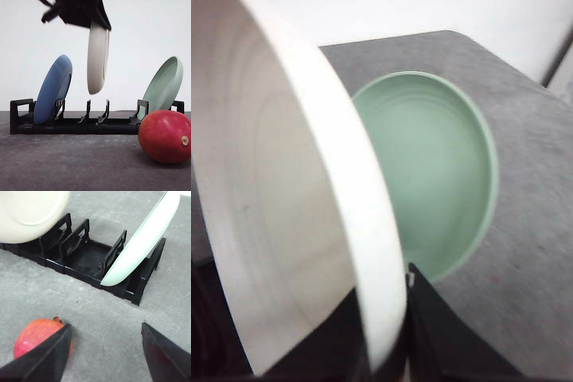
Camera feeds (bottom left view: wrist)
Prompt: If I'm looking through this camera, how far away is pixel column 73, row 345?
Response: 30.2 centimeters

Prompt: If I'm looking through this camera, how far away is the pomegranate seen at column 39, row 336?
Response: 23.9 centimeters

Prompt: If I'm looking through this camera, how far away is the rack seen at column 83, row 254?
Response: 42.5 centimeters

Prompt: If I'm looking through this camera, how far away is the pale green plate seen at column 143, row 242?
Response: 22.4 centimeters

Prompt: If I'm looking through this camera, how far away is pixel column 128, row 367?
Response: 27.6 centimeters

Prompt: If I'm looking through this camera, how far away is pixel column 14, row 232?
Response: 27.1 centimeters

